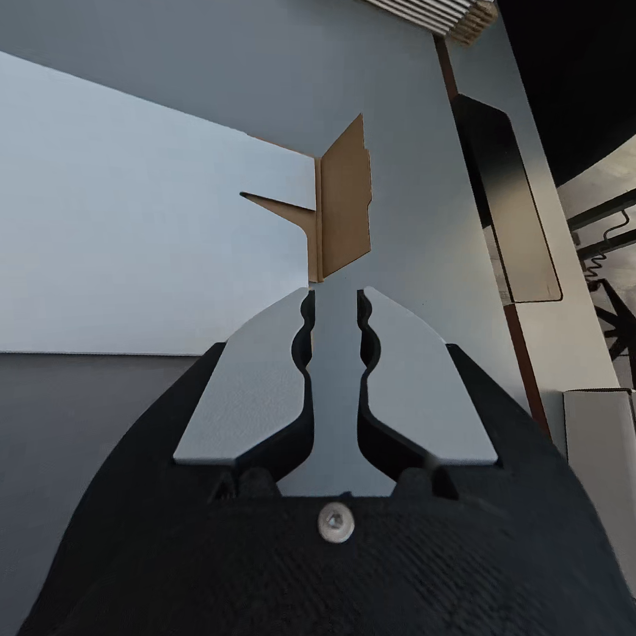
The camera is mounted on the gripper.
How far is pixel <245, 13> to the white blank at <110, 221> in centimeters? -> 20.6 centimetres
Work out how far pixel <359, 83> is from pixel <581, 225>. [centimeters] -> 189.8 centimetres
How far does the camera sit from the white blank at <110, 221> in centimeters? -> 17.0 centimetres
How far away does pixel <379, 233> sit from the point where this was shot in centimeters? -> 24.5 centimetres
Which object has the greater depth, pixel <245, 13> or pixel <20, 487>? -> pixel <245, 13>
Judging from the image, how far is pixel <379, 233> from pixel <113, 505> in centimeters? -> 23.0 centimetres
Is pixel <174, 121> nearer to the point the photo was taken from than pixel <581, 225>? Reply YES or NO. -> YES
